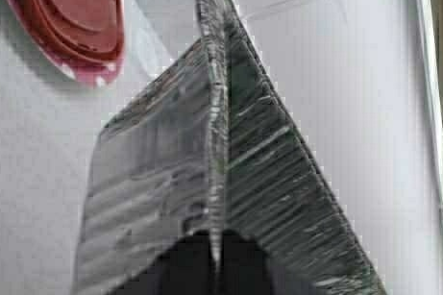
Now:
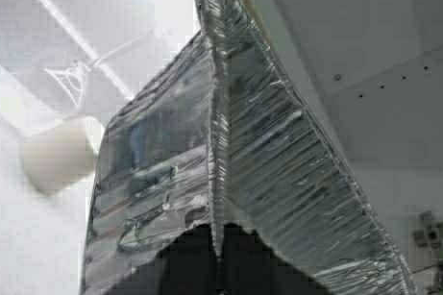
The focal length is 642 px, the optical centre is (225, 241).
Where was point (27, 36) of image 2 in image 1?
out of view
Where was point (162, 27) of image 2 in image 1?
out of view
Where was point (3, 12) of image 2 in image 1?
out of view
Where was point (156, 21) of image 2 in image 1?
out of view
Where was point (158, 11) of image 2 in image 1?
out of view
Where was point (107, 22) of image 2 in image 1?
out of view
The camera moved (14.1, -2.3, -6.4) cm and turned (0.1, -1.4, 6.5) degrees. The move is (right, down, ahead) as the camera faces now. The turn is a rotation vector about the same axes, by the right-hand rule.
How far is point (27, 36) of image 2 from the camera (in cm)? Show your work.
Match in image 1: out of view, so can't triangulate
Depth by eye ~ 67.5 cm
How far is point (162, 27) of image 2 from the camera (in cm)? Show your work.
Match in image 1: out of view, so can't triangulate
Depth by eye ~ 70.2 cm
